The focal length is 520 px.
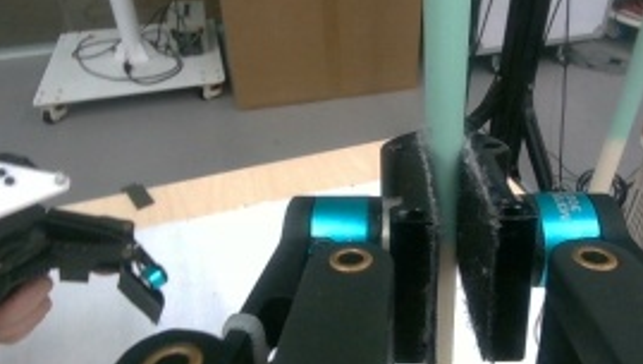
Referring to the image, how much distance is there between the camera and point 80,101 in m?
1.965

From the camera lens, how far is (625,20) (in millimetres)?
2285

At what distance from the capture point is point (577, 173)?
1626 millimetres

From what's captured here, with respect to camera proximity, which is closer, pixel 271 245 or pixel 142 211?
pixel 271 245

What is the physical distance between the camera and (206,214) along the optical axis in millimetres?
630

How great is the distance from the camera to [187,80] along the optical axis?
204.9 cm

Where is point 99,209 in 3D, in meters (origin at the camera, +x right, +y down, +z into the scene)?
(-0.260, 0.031, 0.654)

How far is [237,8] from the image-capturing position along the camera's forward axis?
5.857ft

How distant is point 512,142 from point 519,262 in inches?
59.01

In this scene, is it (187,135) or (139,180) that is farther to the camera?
(187,135)

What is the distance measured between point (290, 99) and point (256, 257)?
152.3 centimetres

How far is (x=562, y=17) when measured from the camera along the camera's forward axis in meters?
2.117

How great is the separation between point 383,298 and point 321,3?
1864 millimetres

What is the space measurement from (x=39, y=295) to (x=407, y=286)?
0.373 meters

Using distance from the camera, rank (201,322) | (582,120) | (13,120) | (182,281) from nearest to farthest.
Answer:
(201,322), (182,281), (582,120), (13,120)

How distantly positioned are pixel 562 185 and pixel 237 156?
1.063 meters

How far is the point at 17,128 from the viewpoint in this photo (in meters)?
1.975

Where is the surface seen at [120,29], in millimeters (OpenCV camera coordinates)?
(-773, -594, 2106)

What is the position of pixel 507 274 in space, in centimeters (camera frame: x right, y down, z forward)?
(2.9, 1.4, 7.8)

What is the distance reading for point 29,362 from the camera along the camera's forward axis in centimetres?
47.5

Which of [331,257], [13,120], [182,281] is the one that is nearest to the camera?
[331,257]

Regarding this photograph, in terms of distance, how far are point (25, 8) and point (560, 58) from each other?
2.379 meters

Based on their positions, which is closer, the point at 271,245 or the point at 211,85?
the point at 271,245
